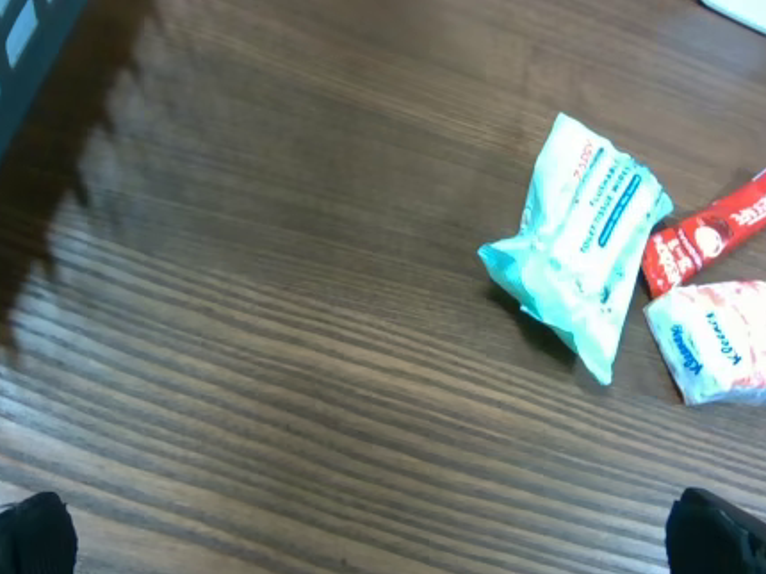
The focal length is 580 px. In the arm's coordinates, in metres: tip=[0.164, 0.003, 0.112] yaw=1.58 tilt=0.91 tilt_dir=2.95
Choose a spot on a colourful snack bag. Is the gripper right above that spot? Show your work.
Colourful snack bag: at (747, 353)
Going straight down, the gripper lands at: (279, 553)
Gap right in the image ≈ 0.205 m
Gap up in the image ≈ 0.087 m
Image right, in the arm's axes = (cos(yaw), sin(yaw)) = (cos(1.58), sin(1.58)) = (-0.009, 1.000)
Image up, in the arm's axes = (-sin(yaw), cos(yaw)) = (-1.000, -0.009)
Move = gap right · image right + gap up · image up = 0.205 · (-0.009, 1.000) + 0.087 · (-1.000, -0.009) = (-0.089, 0.204) m
Goal = tip + move = (0.164, 0.003) + (-0.089, 0.204) = (0.075, 0.207) m
Distance to move = √((-0.089)² + 0.204²) = 0.223 m
Lined up (within 0.02 m)? 0.223 ≥ 0.02, so no
